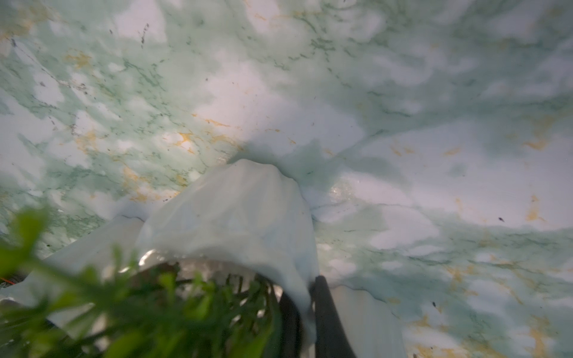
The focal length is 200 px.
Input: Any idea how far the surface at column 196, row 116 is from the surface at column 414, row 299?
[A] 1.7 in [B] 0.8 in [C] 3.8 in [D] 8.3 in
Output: [D] 8.3 in
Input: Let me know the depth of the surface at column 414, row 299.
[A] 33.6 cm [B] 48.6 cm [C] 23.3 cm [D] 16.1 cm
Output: [D] 16.1 cm
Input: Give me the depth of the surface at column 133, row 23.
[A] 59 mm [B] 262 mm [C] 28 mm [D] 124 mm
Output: [D] 124 mm
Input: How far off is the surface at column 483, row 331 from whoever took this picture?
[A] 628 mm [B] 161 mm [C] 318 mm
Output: [B] 161 mm
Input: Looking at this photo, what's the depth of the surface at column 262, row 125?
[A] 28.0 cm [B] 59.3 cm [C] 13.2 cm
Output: [C] 13.2 cm
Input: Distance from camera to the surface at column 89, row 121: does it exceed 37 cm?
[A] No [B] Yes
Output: [A] No
